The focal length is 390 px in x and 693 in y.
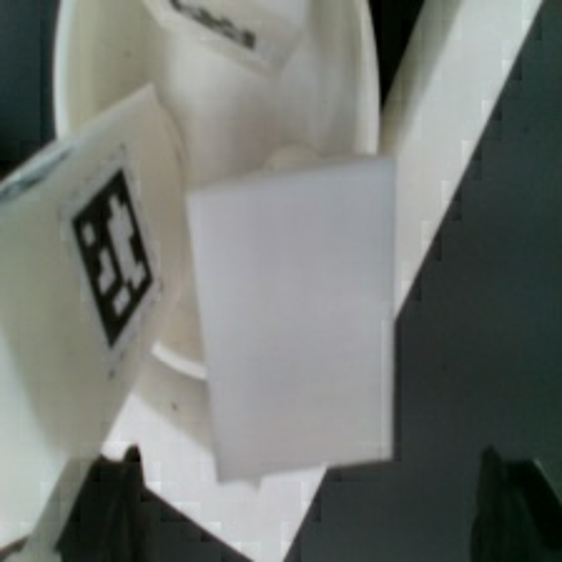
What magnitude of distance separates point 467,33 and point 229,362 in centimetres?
9.3

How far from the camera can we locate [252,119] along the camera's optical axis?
148 mm

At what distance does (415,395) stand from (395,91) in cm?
8.2

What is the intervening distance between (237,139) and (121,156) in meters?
0.052

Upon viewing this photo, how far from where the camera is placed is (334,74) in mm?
141

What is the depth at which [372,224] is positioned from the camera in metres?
0.067

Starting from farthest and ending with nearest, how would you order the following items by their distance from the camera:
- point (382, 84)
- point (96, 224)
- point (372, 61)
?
point (382, 84) > point (372, 61) > point (96, 224)

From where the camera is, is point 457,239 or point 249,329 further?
point 457,239

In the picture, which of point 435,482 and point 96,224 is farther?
point 435,482

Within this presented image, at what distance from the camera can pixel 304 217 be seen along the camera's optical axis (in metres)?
0.067

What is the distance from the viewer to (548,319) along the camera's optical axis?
0.176 m

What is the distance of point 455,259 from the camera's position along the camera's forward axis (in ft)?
0.553

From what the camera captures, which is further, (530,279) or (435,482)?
(435,482)

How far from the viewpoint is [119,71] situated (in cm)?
13.8

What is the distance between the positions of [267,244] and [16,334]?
49 millimetres

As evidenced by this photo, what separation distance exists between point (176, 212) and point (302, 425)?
0.069m

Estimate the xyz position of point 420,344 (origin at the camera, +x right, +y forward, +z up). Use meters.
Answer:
(0.061, 0.178, -0.017)

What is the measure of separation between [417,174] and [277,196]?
77 millimetres

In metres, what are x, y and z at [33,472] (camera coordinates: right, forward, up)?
(-0.051, 0.081, -0.022)

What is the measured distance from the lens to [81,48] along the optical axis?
124mm

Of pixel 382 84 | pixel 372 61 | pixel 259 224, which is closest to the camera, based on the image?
pixel 259 224

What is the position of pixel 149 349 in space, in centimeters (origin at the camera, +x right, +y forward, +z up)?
(-3.7, 10.8, -1.1)

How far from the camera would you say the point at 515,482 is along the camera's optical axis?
7.4 centimetres
